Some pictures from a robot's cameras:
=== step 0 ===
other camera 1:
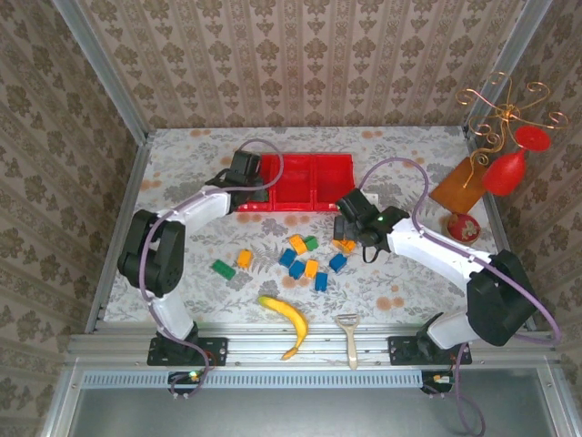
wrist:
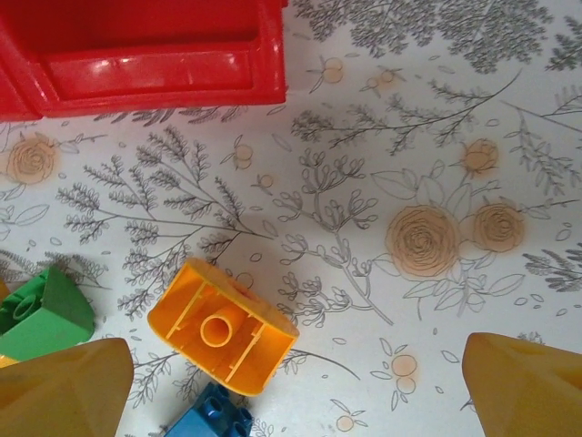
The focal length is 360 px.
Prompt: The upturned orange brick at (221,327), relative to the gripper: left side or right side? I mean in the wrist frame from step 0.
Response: Left

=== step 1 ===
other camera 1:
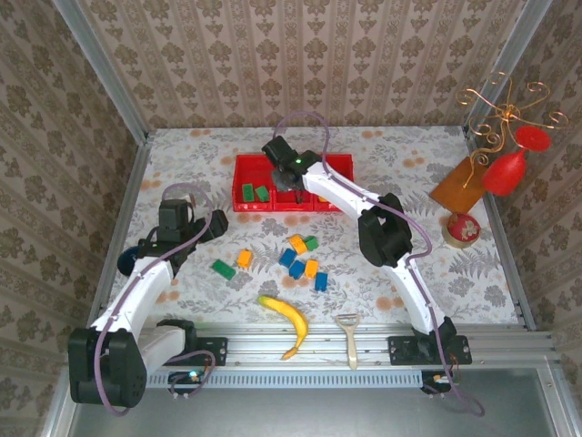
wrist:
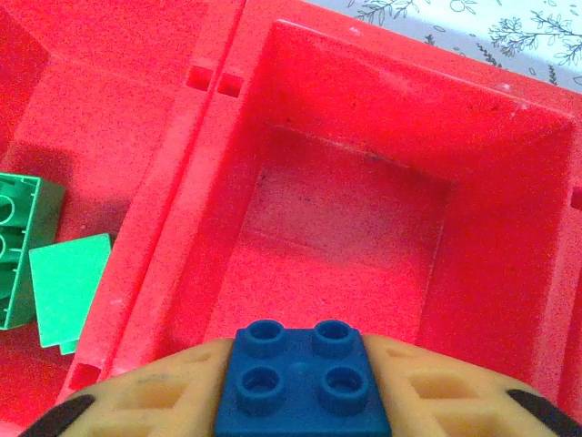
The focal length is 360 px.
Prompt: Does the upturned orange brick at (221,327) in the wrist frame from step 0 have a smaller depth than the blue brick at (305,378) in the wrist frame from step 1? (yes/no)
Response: No

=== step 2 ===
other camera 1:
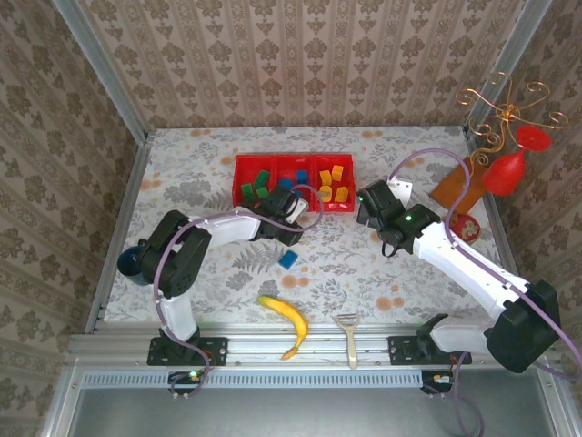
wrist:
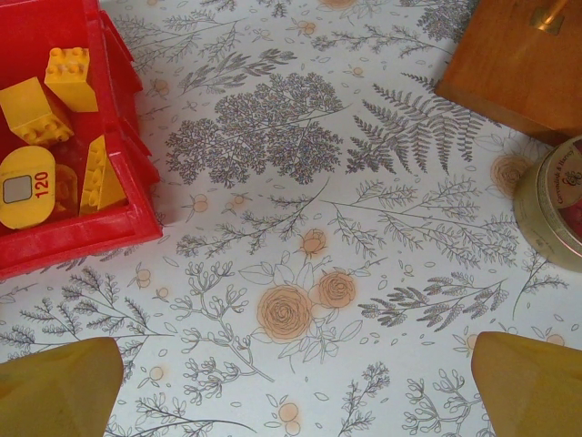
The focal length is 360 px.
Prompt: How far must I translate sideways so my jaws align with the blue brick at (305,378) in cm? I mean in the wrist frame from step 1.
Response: Right: 0.1 cm

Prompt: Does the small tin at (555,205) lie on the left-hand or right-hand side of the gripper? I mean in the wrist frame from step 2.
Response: Right

